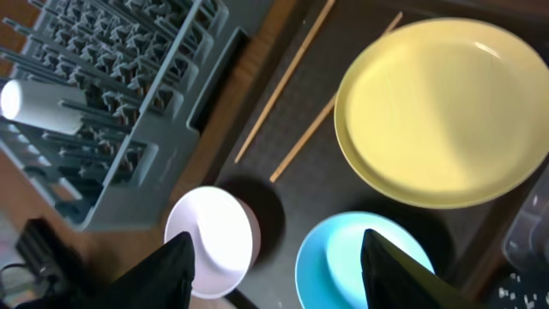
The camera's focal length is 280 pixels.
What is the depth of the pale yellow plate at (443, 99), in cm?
27.3
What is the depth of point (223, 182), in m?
0.366
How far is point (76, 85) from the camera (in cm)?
51.6
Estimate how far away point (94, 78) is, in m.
0.483
